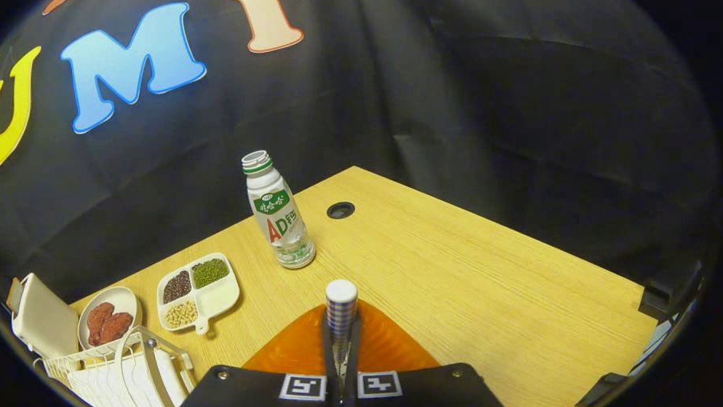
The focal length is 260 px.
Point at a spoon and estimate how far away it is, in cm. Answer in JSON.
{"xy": [341, 310], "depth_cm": 10.5}
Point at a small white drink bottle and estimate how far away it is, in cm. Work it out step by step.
Position in the image: (279, 212)
Opposite edges: (255, 219), (295, 201)
Apparent size = √((295 - 255)² + (219 - 201)²) = 44 px
Actual size ≈ 5.7 cm
Distance = focal length · actual size / apparent size = 260 · 5.7 / 44 = 33.7 cm
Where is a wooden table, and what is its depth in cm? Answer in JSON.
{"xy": [480, 288], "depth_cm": 27.3}
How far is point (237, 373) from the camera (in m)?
0.065
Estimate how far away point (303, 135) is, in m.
0.727
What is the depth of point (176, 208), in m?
0.561
